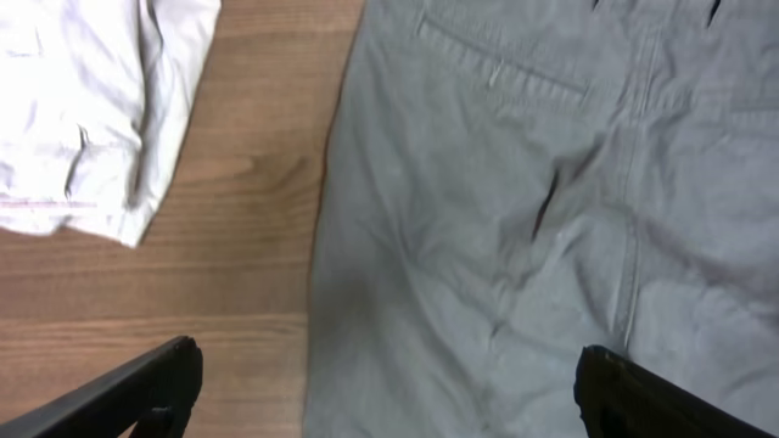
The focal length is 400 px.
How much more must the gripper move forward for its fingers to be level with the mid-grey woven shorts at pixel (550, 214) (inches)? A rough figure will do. 8 inches.
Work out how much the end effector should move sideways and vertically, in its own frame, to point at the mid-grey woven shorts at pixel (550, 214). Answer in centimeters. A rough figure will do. 12 centimeters to the right, 6 centimeters down.
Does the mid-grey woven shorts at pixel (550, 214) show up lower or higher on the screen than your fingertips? Higher.
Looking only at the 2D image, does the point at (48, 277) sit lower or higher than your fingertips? Higher.
